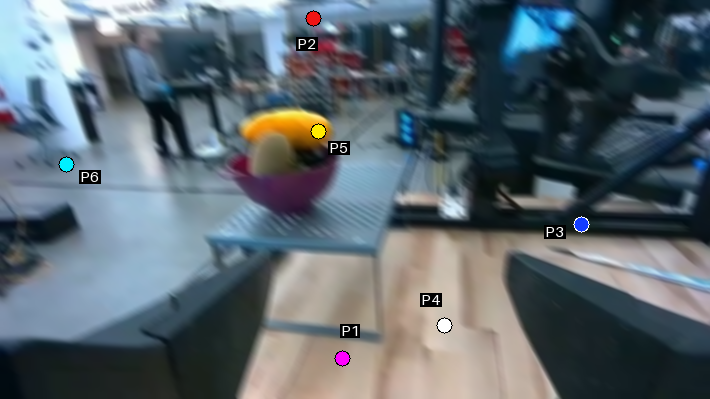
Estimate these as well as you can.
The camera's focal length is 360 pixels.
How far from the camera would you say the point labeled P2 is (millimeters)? approximately 4531 mm
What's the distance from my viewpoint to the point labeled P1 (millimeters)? approximately 427 mm
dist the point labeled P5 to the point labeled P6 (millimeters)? approximately 5431 mm
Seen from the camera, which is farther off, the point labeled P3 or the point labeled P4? the point labeled P3
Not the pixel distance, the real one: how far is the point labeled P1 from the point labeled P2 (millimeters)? approximately 4851 mm
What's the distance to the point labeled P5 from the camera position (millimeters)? approximately 487 mm
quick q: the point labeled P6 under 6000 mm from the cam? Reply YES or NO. YES
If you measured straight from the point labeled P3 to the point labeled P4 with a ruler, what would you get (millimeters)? approximately 377 mm
